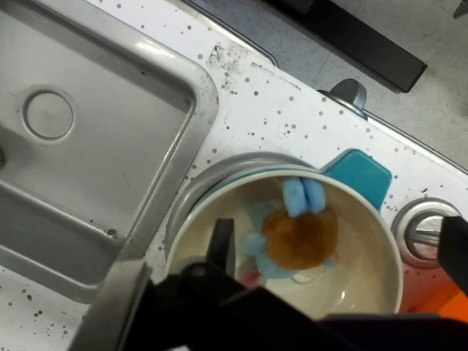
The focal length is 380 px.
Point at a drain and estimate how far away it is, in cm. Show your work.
Location: (48, 110)
Edge pixels: (24, 115), (72, 115)
Apparent size = 72 - 24 = 48 px
Actual size ≈ 4.0 cm
Depth = focal length · actual size / apparent size = 380 · 4.0 / 48 = 31.7 cm
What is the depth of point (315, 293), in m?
0.231
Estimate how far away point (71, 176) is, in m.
0.325
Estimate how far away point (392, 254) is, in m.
0.195
